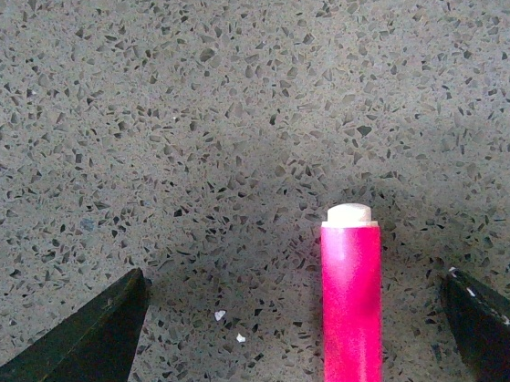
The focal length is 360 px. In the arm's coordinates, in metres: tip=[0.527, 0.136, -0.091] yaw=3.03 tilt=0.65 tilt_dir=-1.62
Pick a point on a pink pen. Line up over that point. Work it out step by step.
Pink pen: pixel (350, 236)
Where the gripper would land: (286, 280)
Error right in the image ≈ 0.016 m
Error up in the image ≈ 0.013 m
Image right, in the arm's axes = (cos(yaw), sin(yaw)) = (cos(3.03), sin(3.03)) = (-0.994, 0.111)
Image up, in the arm's axes = (-sin(yaw), cos(yaw)) = (-0.111, -0.994)
Move = error right · image right + error up · image up = 0.016 · (-0.994, 0.111) + 0.013 · (-0.111, -0.994) = (-0.017, -0.011) m
Goal = tip + move = (0.527, 0.136) + (-0.017, -0.011) = (0.510, 0.125) m
Distance to move = √((-0.017)² + (-0.011)²) = 0.02025 m
Lined up before moving (within 0.02 m)? 0.02025 ≥ 0.02, so no
